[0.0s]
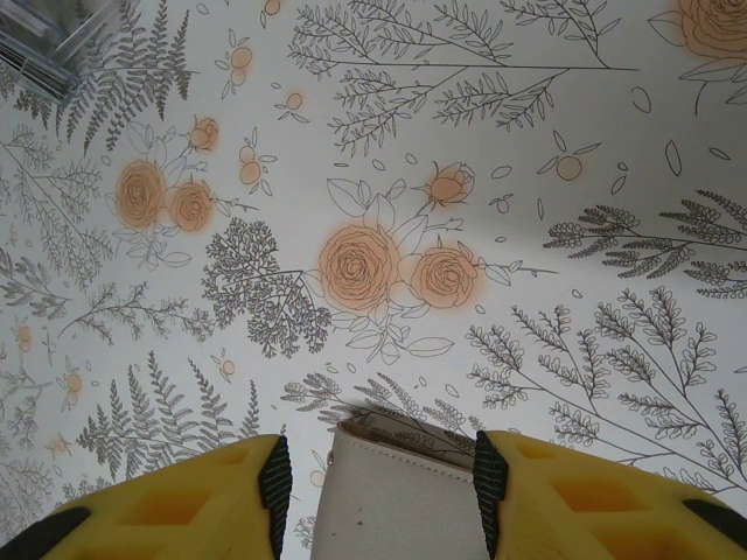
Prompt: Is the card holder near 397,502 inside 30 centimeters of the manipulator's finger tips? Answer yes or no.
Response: Yes

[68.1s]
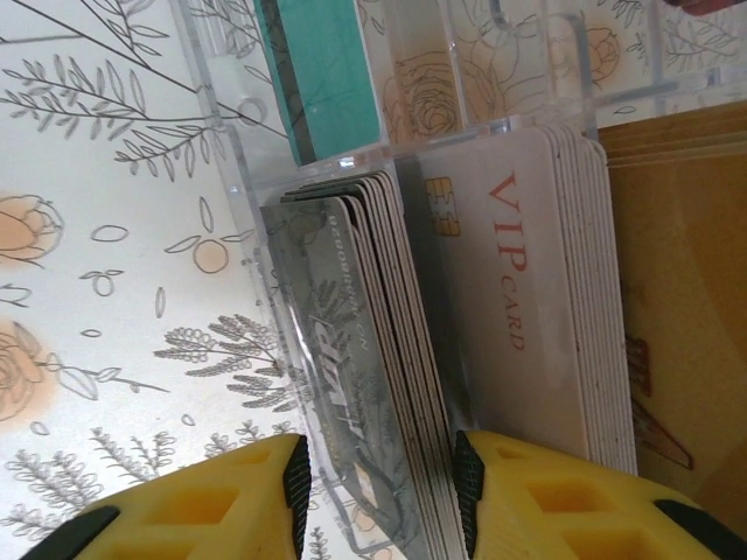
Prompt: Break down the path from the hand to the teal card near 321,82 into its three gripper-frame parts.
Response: 1.6 centimeters to the left; 6.8 centimeters up; 6.7 centimeters forward

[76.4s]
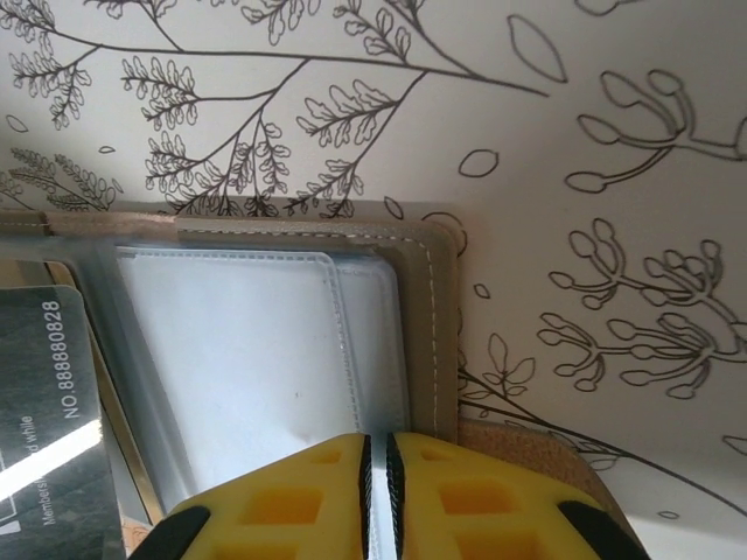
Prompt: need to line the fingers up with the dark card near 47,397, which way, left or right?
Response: Left

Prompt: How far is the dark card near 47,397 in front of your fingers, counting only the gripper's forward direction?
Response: 0.8 centimeters

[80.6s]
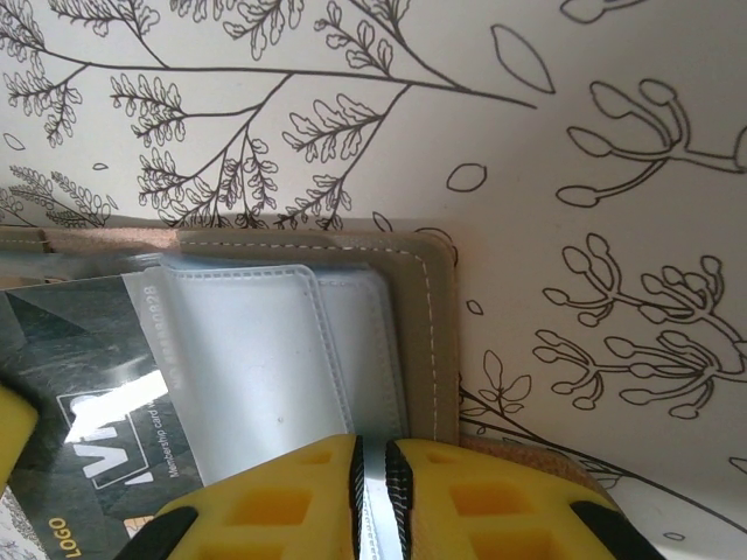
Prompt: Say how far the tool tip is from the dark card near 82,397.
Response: 7.5 centimeters

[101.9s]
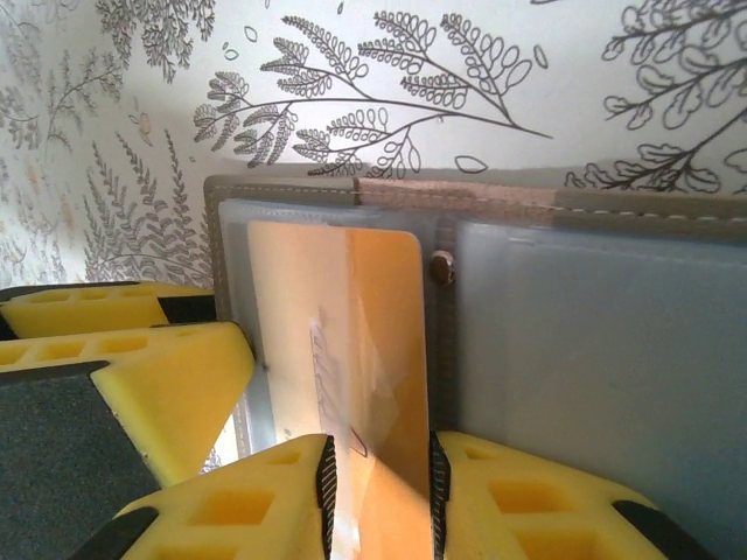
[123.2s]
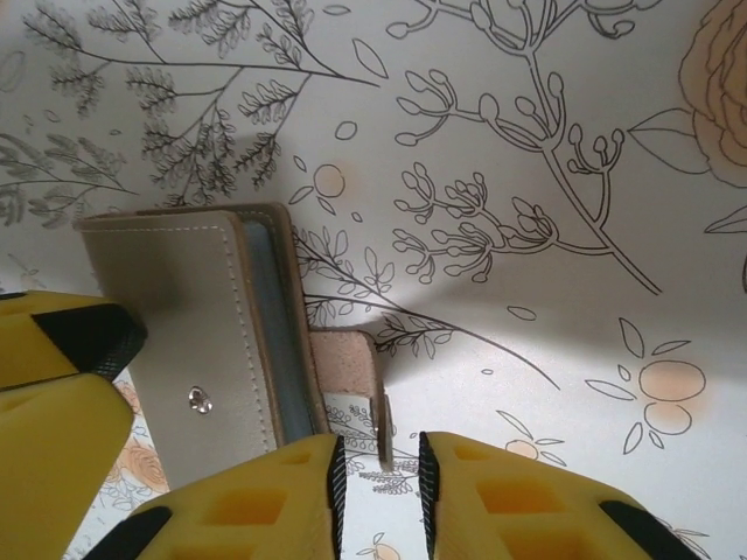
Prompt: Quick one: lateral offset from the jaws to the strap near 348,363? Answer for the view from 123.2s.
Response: 0.9 centimeters to the left

